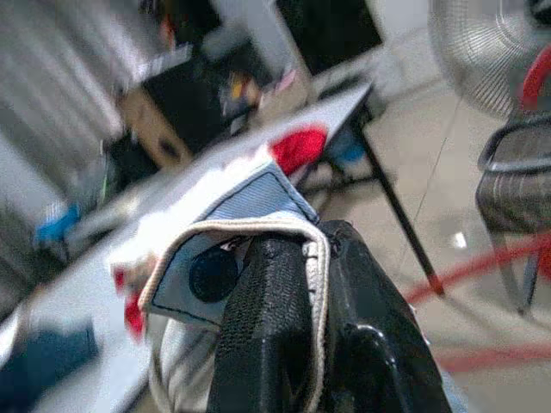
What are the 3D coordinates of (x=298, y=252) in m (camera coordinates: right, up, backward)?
(0.005, -0.009, -0.071)

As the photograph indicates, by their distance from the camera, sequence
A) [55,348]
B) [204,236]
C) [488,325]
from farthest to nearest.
[488,325], [55,348], [204,236]

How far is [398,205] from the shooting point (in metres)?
1.027

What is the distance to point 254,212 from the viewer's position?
9.8 cm

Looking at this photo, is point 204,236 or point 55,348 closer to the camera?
point 204,236

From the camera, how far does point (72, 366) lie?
0.453 meters

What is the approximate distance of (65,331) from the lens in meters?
0.454

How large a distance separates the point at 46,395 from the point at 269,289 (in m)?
0.536

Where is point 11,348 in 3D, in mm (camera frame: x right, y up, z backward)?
(-315, -166, -412)

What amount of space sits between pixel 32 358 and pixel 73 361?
0.047 meters

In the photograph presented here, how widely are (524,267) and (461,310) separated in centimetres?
22.4

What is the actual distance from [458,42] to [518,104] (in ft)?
0.619

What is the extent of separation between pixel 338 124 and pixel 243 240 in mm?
715

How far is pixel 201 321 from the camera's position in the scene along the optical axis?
0.093m

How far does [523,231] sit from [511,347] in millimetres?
335

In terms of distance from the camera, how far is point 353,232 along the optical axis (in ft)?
0.260

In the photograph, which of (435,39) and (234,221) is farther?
(435,39)

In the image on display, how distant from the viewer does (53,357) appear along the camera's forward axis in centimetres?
44.4

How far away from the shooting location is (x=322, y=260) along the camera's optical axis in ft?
0.227

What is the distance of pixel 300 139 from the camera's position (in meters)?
0.756

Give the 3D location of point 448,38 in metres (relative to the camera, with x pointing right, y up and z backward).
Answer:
(0.385, 0.382, -0.761)

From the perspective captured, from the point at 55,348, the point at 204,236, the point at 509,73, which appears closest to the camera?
the point at 204,236

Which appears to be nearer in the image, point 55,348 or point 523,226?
point 55,348
